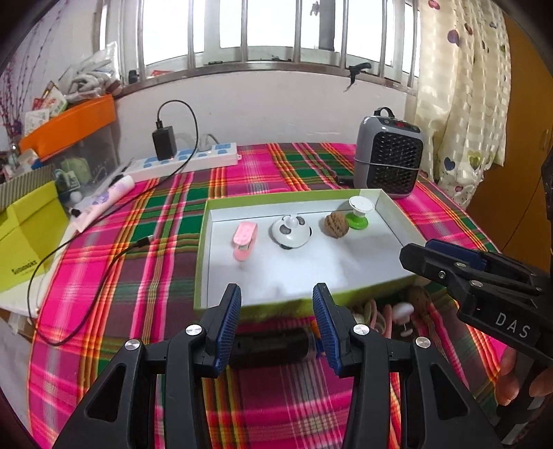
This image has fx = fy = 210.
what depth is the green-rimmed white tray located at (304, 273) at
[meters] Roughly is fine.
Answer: 0.21 m.
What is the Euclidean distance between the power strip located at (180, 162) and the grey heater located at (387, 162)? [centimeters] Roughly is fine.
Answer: 37 cm.
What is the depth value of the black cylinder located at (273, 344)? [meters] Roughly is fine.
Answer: 0.14 m.
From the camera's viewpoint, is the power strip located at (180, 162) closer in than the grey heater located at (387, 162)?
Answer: Nope.
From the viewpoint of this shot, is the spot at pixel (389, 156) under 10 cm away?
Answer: Nope.
